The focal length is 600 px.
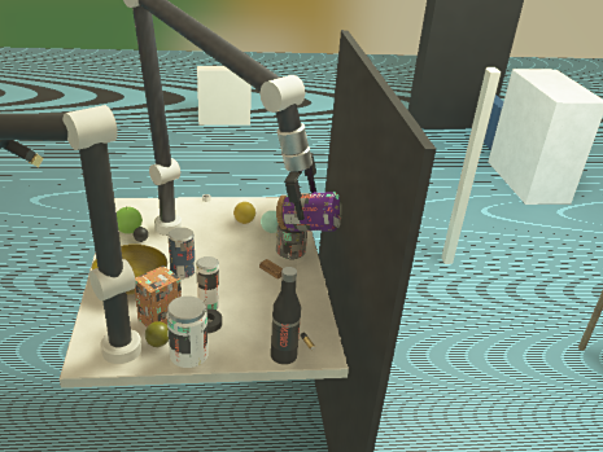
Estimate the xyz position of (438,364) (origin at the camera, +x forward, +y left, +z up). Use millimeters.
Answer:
(2336, -532, -538)

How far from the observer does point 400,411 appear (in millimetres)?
2119

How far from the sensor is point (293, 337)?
127.1cm

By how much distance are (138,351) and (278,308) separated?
0.326 meters

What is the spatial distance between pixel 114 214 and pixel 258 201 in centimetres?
83.1

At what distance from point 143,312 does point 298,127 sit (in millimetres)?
560

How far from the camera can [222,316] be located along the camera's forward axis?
1427 mm

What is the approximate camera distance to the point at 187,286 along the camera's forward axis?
1.516m

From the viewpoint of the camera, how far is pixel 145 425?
198.1 cm

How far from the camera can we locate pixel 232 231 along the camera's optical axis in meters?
1.757

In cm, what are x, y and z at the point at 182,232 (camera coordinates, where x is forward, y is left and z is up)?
(150.8, 30.1, -1.6)

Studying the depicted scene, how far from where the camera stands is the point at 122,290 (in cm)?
119.1

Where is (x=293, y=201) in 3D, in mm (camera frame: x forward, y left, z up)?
(1213, 16, 49)

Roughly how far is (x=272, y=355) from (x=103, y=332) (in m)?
0.396

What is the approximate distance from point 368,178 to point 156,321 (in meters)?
0.586

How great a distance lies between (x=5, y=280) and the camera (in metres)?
2.591

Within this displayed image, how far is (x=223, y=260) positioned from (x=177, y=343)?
420 millimetres

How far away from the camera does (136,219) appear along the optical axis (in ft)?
5.504
